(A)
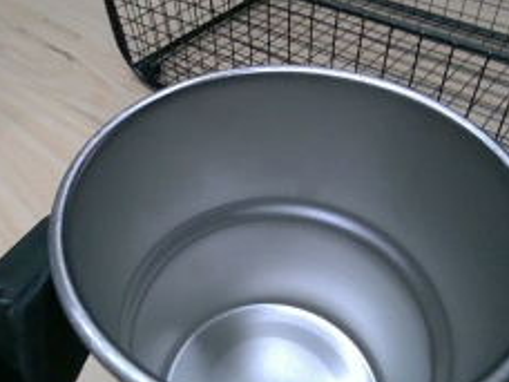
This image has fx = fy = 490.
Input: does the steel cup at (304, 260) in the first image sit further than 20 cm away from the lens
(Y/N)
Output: N
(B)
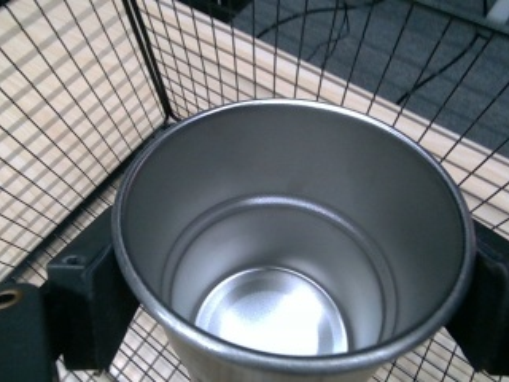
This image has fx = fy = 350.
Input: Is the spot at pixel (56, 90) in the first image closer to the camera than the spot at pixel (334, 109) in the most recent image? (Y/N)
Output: N
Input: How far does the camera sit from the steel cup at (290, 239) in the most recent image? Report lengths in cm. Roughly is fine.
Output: roughly 12 cm
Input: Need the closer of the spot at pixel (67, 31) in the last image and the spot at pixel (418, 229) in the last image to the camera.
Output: the spot at pixel (418, 229) in the last image
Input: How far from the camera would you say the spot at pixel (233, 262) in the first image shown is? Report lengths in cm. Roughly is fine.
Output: roughly 12 cm
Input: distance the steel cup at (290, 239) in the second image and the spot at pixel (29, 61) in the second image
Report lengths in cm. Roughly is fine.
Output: roughly 35 cm
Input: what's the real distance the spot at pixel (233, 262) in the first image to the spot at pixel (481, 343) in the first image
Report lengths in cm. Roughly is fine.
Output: roughly 6 cm
